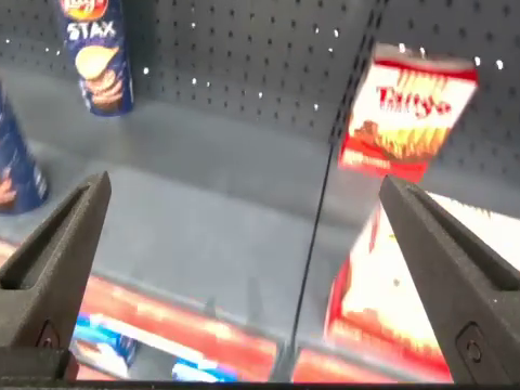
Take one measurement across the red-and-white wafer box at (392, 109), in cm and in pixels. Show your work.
Real size ≈ 11.7 cm
Edges: (354, 100), (453, 125)
Size in the image = √((453 - 354)² + (125 - 100)²) = 102 px
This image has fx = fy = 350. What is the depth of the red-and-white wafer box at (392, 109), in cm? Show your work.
Depth = focal length · real size / size in the image = 350 · 11.7 / 102 = 40.1 cm
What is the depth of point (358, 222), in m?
0.406
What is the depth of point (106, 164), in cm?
44.2
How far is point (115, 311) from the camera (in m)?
0.346
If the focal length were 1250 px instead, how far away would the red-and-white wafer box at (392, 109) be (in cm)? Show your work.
Depth = focal length · real size / size in the image = 1250 · 11.7 / 102 = 143.4 cm
